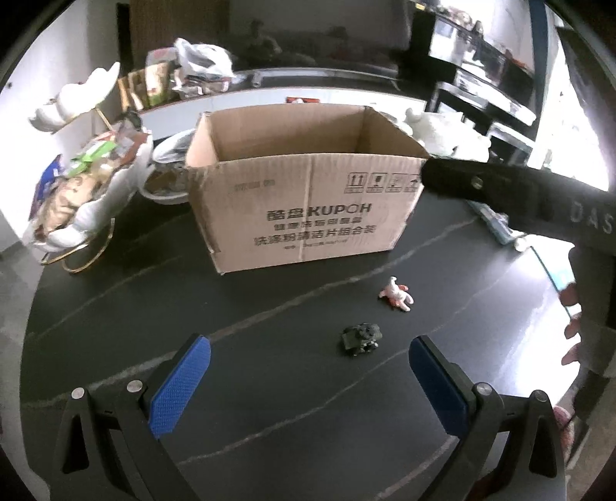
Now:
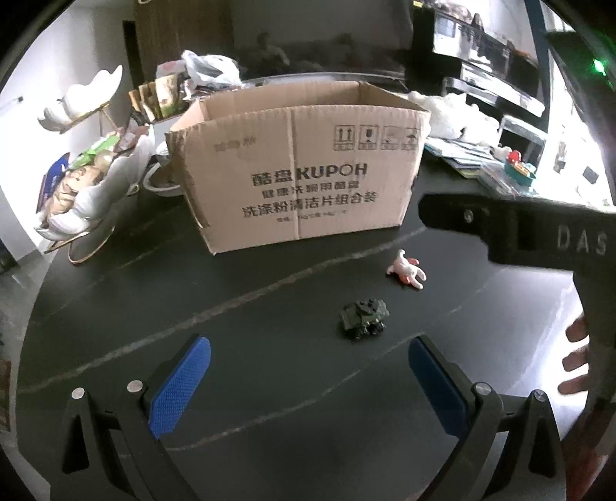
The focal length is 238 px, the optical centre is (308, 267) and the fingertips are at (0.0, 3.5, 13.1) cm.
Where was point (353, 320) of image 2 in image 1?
[352, 342]
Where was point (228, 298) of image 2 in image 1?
[238, 319]
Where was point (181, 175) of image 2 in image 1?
[198, 208]
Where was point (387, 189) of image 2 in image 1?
[385, 223]
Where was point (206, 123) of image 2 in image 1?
[227, 163]
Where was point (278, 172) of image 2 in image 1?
[292, 210]
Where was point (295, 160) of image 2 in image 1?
[308, 200]
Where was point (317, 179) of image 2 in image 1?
[325, 216]
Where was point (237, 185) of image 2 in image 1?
[252, 219]
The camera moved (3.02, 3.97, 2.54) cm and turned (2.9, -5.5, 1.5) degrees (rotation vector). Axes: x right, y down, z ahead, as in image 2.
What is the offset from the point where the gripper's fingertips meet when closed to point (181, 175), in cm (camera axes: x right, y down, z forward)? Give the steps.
In image 1: (198, 208)
Lens distortion: too large to triangulate
Depth ≈ 17.1 cm
Right of the camera ≈ -10.8 cm
Down from the camera ≈ -7.9 cm
Offset = (right, down, depth) - fingertips = (-10.8, -7.9, 17.1) - (0.0, 3.5, 13.1) = (-10.8, -11.4, 4.0) cm
Between the fingers? no
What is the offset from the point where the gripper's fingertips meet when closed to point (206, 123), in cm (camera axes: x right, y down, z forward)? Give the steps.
In image 1: (227, 163)
Lens distortion: too large to triangulate
Depth ≈ 14.2 cm
Right of the camera ≈ -7.6 cm
Down from the camera ≈ -10.8 cm
Offset = (right, down, depth) - fingertips = (-7.6, -10.8, 14.2) - (0.0, 3.5, 13.1) = (-7.6, -14.3, 1.1) cm
Between the fingers? no
